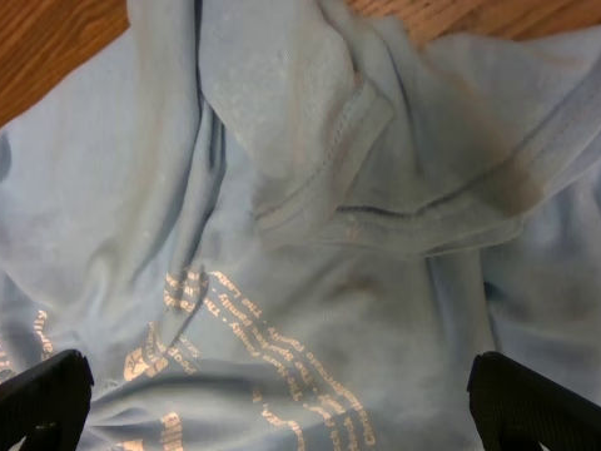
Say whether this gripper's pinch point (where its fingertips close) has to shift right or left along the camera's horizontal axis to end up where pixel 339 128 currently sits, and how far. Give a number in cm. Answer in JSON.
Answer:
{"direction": "right", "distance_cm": 2.0}

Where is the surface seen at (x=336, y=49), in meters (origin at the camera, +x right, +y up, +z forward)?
(0.013, 0.067, 0.155)

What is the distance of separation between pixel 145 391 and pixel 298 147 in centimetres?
17.0

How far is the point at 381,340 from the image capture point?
0.190m

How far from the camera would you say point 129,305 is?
0.216m

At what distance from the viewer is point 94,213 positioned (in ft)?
0.685

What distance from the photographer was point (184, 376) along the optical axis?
0.731ft

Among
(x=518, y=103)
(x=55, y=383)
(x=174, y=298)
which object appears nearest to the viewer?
(x=55, y=383)

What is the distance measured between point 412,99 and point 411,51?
0.018m

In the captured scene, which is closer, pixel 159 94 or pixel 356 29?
pixel 356 29

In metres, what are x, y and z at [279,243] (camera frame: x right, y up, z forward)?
(-0.010, -0.008, 0.189)

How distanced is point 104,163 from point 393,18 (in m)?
0.150

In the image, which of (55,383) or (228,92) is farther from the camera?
(228,92)

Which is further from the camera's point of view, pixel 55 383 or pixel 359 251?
pixel 359 251

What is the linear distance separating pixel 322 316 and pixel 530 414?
123 mm

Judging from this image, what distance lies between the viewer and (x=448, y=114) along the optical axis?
0.514ft

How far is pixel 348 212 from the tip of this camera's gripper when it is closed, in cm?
9.6

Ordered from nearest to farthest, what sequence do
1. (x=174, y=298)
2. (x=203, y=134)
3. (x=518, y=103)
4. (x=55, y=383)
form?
(x=55, y=383) → (x=518, y=103) → (x=203, y=134) → (x=174, y=298)

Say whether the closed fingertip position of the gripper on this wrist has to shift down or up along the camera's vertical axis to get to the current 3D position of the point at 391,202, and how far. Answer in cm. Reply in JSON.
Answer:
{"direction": "up", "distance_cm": 4.4}

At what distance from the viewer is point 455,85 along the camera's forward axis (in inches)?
6.15

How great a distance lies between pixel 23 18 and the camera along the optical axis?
0.637 ft

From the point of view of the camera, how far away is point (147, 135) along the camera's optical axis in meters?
0.190

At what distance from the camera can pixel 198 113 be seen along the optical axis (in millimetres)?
178

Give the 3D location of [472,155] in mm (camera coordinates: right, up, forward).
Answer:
(64, 26, 155)

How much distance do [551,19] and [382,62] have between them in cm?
5.9

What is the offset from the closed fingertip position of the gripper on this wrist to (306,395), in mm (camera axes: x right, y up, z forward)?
(8, -52, 112)

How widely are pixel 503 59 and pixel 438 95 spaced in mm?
25
